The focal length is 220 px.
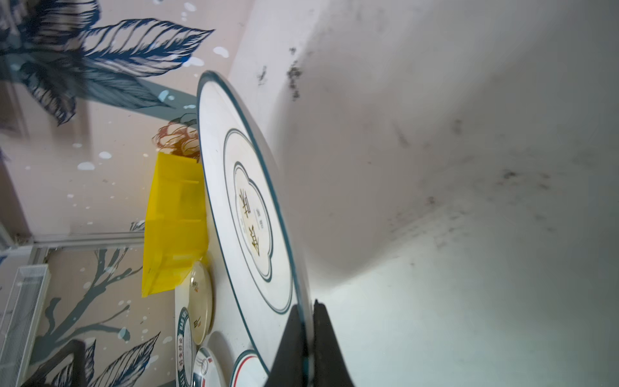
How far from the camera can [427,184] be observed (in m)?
0.132

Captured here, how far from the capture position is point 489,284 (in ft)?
0.348

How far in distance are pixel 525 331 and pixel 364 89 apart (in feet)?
0.536

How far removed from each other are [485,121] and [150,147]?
0.674 metres

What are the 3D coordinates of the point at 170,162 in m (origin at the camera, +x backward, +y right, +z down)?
(-0.509, -0.324, -0.061)

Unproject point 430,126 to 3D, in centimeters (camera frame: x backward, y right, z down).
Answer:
(-13.3, 7.5, -3.6)

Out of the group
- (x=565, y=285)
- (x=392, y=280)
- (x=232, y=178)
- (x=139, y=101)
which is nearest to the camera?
(x=565, y=285)

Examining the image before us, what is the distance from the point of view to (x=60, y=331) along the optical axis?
62.6 centimetres

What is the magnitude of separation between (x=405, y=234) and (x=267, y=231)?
3.46 inches

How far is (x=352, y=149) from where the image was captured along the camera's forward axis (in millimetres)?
180

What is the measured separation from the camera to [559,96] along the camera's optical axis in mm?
92

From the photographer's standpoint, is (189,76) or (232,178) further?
(189,76)

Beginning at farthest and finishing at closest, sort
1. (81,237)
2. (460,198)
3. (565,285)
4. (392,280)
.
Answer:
(81,237)
(392,280)
(460,198)
(565,285)

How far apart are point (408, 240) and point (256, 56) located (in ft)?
1.121

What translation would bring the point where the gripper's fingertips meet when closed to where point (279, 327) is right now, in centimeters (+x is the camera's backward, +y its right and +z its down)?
(-4.9, -1.8, 3.4)

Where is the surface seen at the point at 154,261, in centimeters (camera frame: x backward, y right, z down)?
(-42.2, -30.0, 12.9)

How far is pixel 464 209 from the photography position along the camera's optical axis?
0.381 feet

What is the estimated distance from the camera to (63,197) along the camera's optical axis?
600 millimetres

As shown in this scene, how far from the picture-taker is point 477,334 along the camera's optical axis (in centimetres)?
10.8

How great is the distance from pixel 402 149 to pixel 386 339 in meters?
0.120

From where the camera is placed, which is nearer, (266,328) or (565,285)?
(565,285)

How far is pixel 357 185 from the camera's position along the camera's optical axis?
0.569 feet

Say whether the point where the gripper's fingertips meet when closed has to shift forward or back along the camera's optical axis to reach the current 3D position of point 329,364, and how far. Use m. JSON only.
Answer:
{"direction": "back", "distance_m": 0.032}

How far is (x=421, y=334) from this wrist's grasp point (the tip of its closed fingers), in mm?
81

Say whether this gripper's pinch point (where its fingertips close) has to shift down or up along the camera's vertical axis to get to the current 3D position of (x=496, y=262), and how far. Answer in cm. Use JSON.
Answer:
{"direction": "up", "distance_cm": 1.8}

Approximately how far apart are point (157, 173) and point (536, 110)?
580mm
